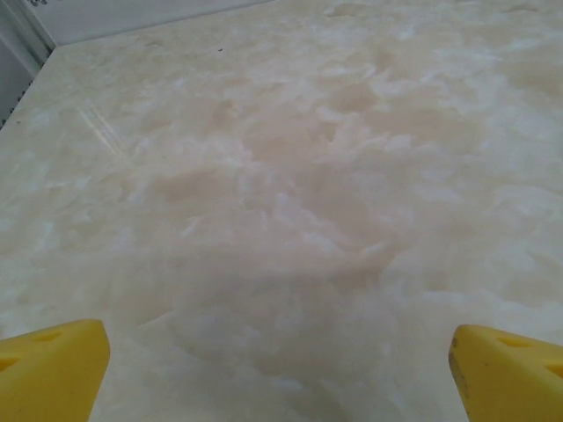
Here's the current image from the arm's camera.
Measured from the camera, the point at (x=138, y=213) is 0.25 m away.
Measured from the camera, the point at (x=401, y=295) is 0.18 m away.
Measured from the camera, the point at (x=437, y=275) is 0.18 m away.
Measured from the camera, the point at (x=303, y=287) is 0.19 m away.
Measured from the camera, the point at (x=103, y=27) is 0.45 m away.
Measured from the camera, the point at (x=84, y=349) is 0.09 m away.
